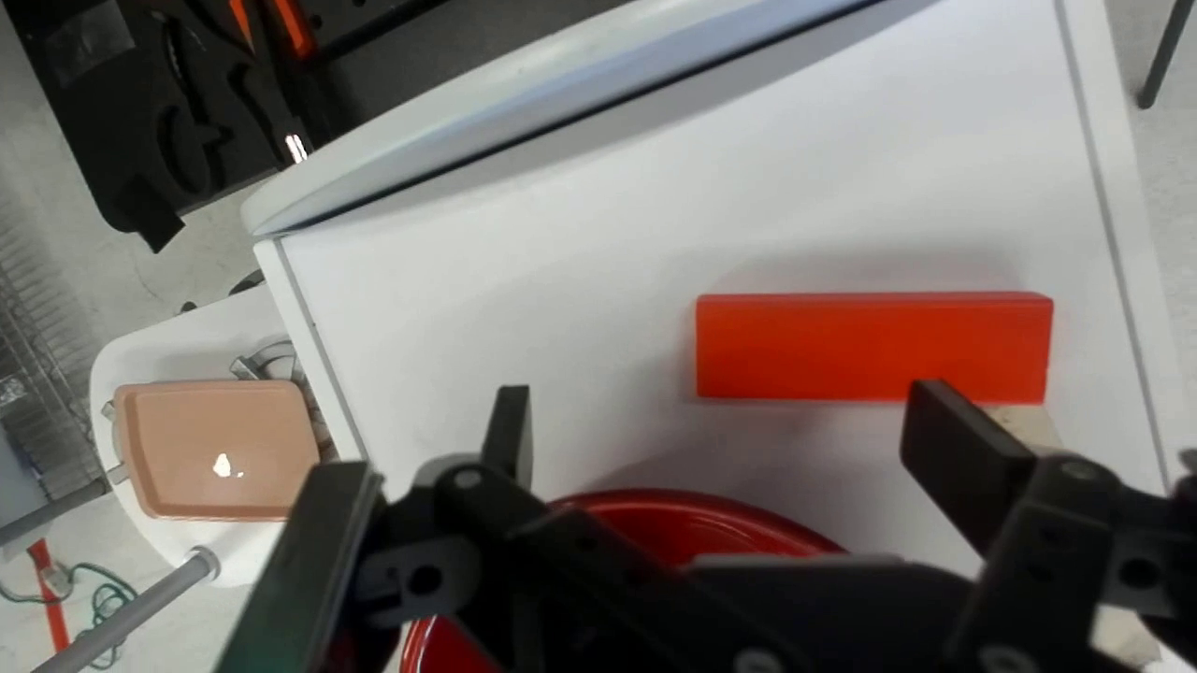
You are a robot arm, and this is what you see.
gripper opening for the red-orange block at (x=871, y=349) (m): 0.031
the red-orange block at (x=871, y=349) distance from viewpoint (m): 0.193
